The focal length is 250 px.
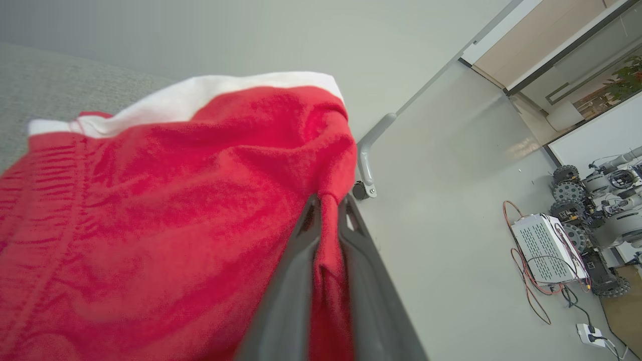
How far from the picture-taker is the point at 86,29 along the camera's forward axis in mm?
358

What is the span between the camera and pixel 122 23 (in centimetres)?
36.7

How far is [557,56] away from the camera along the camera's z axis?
2.65 m

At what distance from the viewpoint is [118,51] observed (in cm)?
37.9

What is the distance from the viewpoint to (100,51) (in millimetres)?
373

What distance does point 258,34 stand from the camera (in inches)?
16.38

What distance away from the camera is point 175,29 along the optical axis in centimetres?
38.9

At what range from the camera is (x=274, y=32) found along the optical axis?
1.370 ft

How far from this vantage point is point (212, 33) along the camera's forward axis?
404 millimetres
